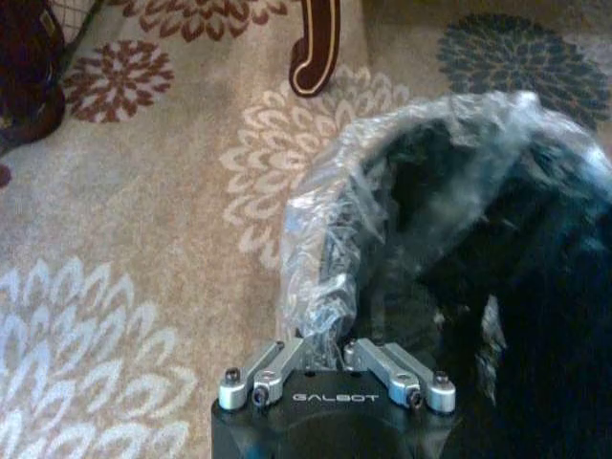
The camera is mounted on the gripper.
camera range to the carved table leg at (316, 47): 0.58 m.
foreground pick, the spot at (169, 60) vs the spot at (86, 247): The spot at (86, 247).
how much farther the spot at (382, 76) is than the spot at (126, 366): 0.28 m.
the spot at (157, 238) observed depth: 0.49 m.
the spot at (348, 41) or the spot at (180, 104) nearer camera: The spot at (180, 104).
